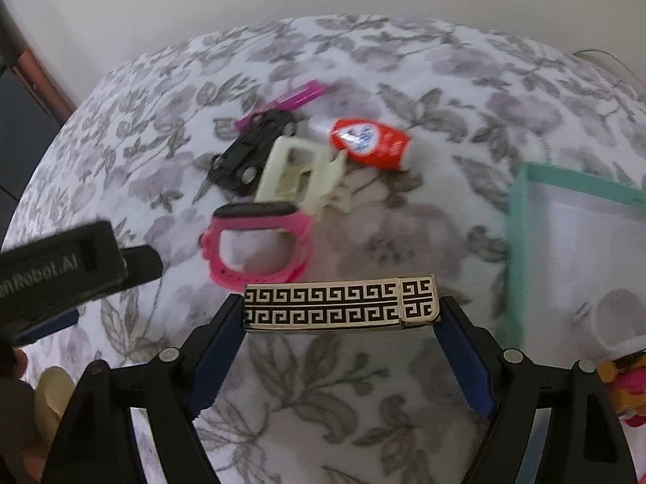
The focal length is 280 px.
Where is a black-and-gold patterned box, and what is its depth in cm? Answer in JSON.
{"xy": [340, 304], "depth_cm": 10.7}
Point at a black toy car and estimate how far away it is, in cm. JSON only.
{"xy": [253, 148], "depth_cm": 17.2}
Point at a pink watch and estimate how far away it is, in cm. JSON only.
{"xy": [260, 246], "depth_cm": 16.7}
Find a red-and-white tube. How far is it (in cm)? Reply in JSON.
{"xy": [372, 143], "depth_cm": 16.5}
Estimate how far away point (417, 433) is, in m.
0.105
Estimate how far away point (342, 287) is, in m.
0.111
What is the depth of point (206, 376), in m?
0.070
